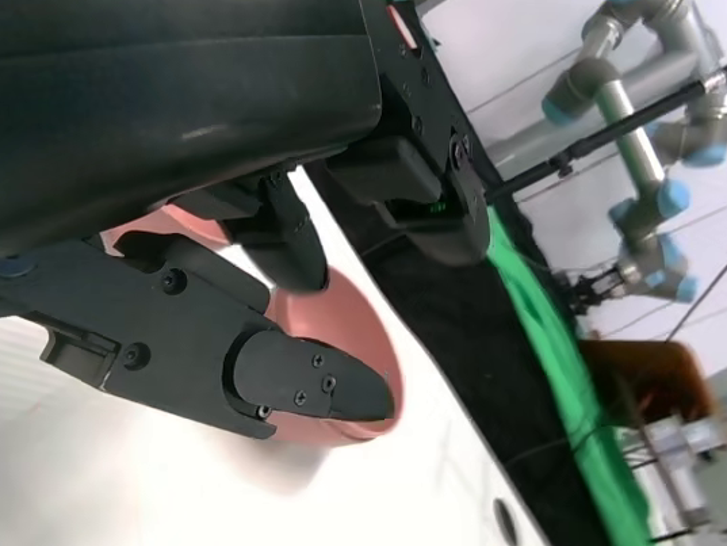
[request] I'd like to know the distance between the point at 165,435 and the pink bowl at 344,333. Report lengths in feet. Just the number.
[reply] 0.6
